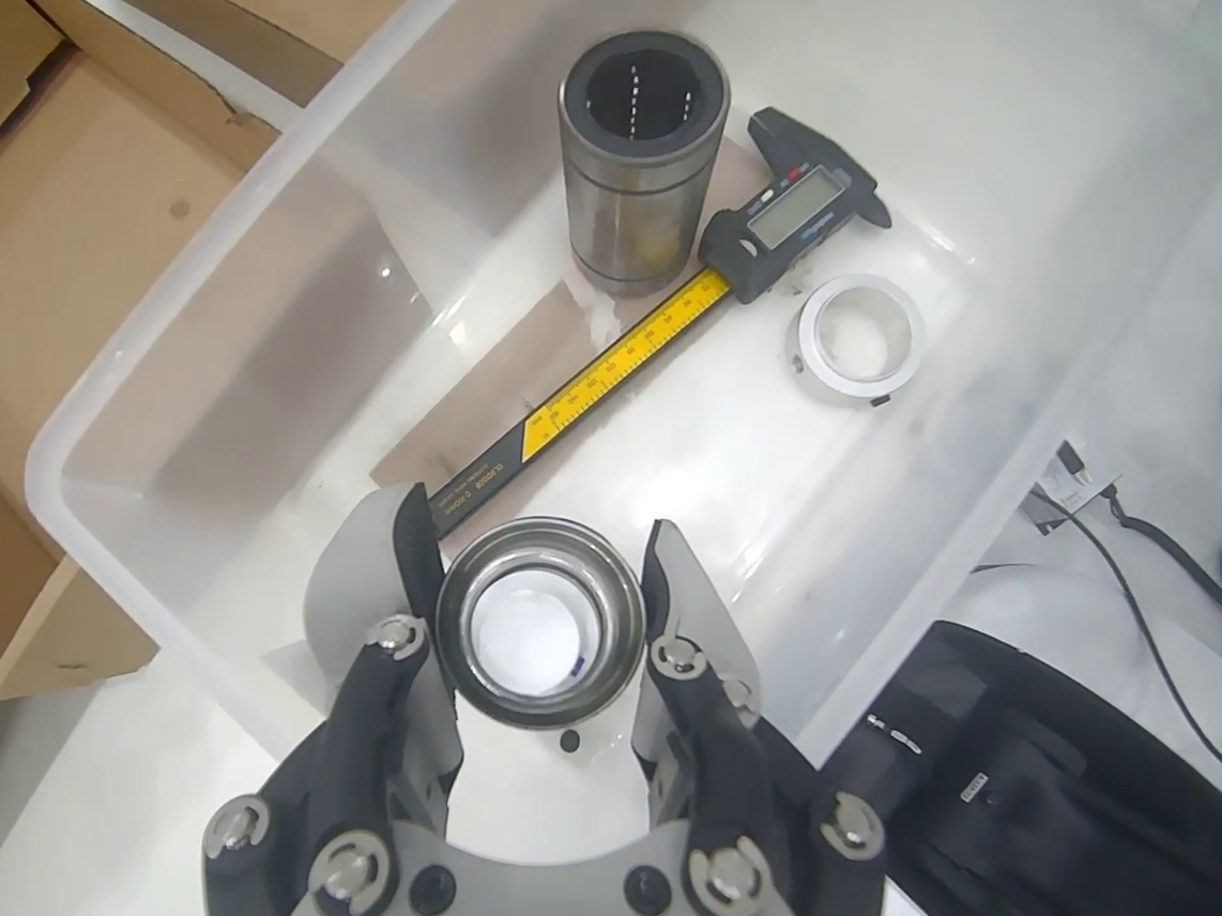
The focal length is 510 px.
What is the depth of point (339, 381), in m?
0.202
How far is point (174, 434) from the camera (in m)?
0.152
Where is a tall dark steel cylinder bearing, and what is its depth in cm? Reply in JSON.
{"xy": [641, 159], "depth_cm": 14.5}
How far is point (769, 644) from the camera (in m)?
0.194
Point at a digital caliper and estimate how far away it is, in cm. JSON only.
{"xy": [662, 309], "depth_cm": 20.5}
